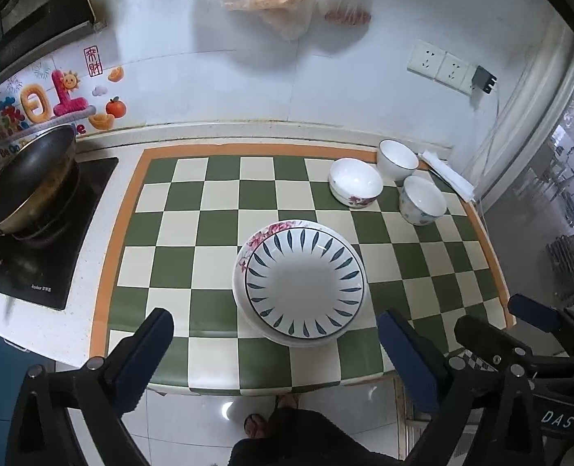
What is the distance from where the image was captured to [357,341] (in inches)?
14.22

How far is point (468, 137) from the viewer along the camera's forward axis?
61.5cm

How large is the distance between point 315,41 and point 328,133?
0.825 feet

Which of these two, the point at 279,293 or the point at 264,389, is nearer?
the point at 264,389

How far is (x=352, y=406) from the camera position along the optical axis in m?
0.917

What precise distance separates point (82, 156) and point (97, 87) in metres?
0.221

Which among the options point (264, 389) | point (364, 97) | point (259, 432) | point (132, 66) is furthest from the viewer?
point (259, 432)

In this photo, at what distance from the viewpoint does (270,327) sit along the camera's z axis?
12.43 inches

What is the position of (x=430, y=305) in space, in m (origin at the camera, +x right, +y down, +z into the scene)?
(0.277, 0.136, 0.410)

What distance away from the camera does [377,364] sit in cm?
34.3

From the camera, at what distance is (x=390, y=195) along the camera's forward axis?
55.2 cm

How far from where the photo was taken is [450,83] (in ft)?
1.540

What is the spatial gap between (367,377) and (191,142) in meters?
0.631

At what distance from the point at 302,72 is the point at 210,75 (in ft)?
0.667

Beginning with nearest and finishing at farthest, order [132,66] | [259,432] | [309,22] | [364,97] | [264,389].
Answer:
1. [264,389]
2. [309,22]
3. [132,66]
4. [364,97]
5. [259,432]

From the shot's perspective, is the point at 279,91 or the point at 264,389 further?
the point at 279,91

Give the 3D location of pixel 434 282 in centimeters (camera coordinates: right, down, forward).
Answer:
(30.0, 9.9, 43.8)

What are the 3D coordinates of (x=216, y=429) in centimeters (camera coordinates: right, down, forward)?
(-28.8, 84.0, 79.8)

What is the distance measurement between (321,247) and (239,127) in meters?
0.371

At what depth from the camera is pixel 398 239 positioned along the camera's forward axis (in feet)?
1.587

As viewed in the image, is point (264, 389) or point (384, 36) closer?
point (264, 389)

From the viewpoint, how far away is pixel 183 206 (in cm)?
46.3

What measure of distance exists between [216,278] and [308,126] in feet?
1.417
